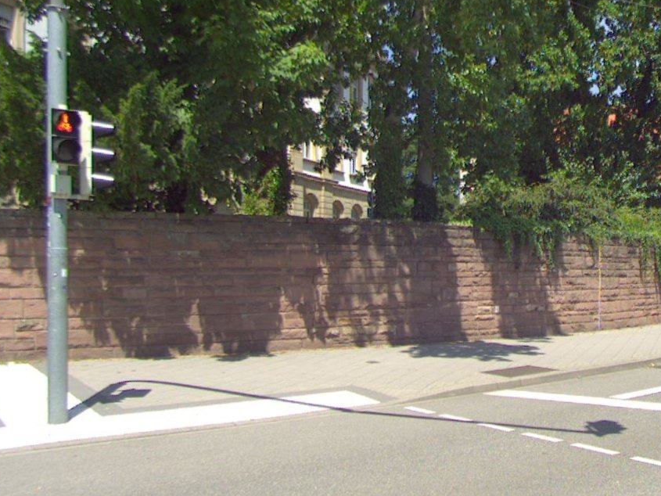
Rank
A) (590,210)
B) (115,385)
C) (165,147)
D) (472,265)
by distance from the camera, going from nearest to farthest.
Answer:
(115,385)
(165,147)
(472,265)
(590,210)

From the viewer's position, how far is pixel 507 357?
12926 mm

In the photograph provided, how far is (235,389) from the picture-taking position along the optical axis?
10.4 metres

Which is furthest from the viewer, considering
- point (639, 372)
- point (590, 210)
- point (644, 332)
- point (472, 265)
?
point (590, 210)

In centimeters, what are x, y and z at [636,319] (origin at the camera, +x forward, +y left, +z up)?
(1959, -808, -181)

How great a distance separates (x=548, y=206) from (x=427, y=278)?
5.38 metres

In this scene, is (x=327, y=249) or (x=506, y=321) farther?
(x=506, y=321)

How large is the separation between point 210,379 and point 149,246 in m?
3.25

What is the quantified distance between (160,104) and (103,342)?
399 centimetres

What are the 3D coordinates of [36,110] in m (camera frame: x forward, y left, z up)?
(11.96, 4.10, 1.87)

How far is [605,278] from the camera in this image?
727 inches

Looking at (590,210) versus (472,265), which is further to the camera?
(590,210)

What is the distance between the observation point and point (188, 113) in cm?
1256

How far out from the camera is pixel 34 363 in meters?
12.6

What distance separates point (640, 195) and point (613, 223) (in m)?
8.51

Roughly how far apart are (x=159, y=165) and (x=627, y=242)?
12276 millimetres

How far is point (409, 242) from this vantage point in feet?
49.8

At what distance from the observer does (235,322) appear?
13.9 m

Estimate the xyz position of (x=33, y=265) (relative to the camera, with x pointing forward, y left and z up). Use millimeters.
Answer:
(13110, 4587, -292)

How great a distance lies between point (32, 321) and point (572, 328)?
11297mm

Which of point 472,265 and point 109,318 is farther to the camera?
point 472,265

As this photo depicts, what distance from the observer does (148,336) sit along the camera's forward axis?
1348 centimetres

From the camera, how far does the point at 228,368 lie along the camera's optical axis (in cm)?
1212
